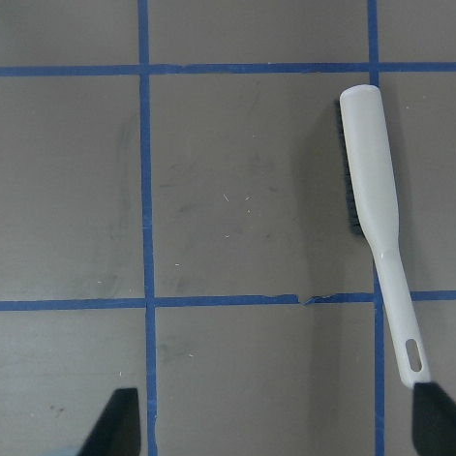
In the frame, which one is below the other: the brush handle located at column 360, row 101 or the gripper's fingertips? the gripper's fingertips
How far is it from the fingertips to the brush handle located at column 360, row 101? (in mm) about 322 mm
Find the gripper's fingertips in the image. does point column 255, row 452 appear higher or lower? lower
